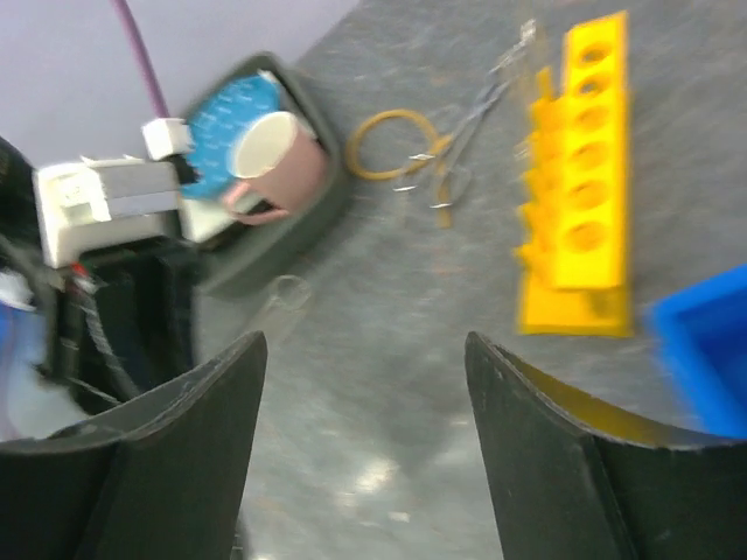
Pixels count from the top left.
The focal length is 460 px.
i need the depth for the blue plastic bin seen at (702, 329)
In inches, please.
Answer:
~11.1 inches
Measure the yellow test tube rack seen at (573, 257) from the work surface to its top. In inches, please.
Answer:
~3.6 inches
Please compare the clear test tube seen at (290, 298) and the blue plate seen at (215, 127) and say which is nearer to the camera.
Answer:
The clear test tube
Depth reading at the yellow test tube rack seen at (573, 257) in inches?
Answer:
~11.4 inches
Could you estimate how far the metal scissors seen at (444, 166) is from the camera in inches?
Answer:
~19.2 inches
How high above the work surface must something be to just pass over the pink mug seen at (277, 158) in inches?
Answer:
~4.5 inches
